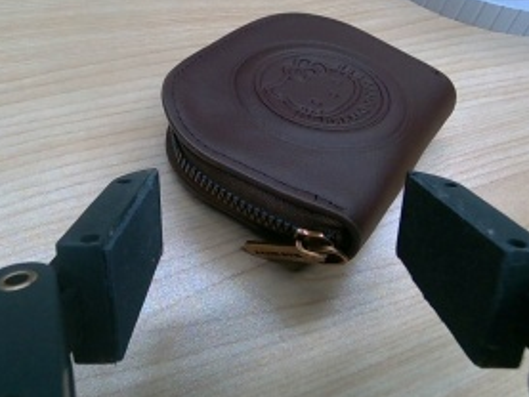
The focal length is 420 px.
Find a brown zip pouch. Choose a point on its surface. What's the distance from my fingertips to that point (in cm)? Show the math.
Where the fingertips would meet: at (276, 203), depth ≈ 11.4 cm
Brown zip pouch: at (308, 113), depth ≈ 13.7 cm
Ahead = object depth - fingertip depth = 13.7 - 11.4 = 2.3 cm
Right of the fingertips ≈ 1.3 cm
Down from the fingertips ≈ -2.8 cm
Total distance = √(ahead² + right² + down²) = √(2.3² + 1.3² + (-2.8)²) = 3.8 cm
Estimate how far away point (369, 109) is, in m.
0.142
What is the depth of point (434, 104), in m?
0.153
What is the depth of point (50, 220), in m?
0.138
